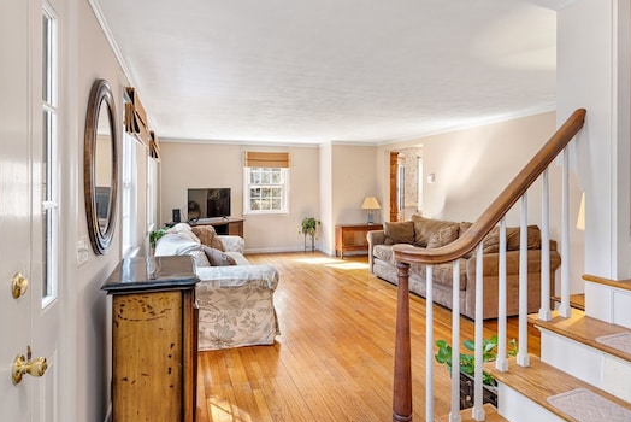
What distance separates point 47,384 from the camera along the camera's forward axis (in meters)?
1.24

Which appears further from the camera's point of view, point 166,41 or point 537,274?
point 537,274

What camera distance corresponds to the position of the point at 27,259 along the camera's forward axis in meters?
1.03

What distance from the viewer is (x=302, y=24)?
218cm

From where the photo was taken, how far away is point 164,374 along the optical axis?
5.91ft

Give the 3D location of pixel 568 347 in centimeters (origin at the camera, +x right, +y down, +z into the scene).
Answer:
(104, 56, 163)

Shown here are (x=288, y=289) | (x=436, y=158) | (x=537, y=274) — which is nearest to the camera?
(x=537, y=274)

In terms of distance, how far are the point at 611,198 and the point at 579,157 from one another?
228mm

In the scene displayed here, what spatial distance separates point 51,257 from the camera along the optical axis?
1330 millimetres

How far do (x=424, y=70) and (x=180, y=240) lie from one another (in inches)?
110

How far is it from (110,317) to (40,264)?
132 cm

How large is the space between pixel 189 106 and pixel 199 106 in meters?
0.11

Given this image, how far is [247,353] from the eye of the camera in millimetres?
3208

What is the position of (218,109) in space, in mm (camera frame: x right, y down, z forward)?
(-1162, -1213, 4467)

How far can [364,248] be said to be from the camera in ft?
25.6

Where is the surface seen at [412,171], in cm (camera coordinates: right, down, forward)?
(236, -96, 944)

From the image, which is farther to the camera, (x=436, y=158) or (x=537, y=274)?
(x=436, y=158)

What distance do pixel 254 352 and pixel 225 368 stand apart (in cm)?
35

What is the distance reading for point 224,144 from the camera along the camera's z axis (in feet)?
24.8

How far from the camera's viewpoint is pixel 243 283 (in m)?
3.23

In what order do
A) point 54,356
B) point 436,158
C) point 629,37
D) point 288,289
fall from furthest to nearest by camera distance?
point 436,158 > point 288,289 > point 629,37 > point 54,356

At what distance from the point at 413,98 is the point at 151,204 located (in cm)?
416

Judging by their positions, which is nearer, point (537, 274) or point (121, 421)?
point (121, 421)
